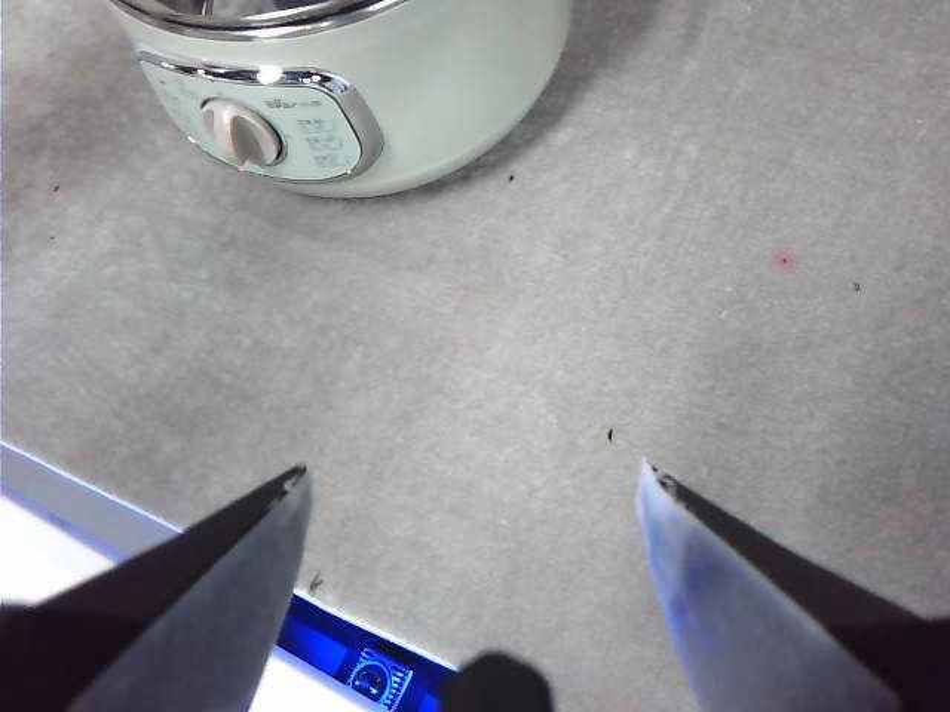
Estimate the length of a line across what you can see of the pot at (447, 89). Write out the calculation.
Real size ≈ 19.9 cm
Edge pixels: (159, 99), (536, 99)
Apparent size = 536 − 159 = 377 px
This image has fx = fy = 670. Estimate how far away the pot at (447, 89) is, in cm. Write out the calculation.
Depth = focal length × real size / apparent size = 670 × 19.9 / 377 = 35.4 cm
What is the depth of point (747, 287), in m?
0.350
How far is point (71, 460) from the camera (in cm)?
36.6
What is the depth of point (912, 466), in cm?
30.8
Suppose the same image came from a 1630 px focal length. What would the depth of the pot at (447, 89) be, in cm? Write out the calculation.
Depth = focal length × real size / apparent size = 1630 × 19.9 / 377 = 86.0 cm
